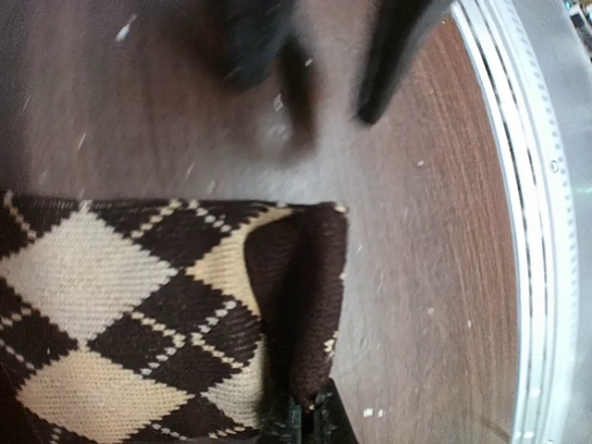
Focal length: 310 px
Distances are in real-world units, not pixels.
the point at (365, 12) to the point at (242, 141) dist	9.4 centimetres
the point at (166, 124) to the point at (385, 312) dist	10.3 centimetres
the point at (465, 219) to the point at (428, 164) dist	3.6 centimetres
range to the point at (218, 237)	8.9 centimetres
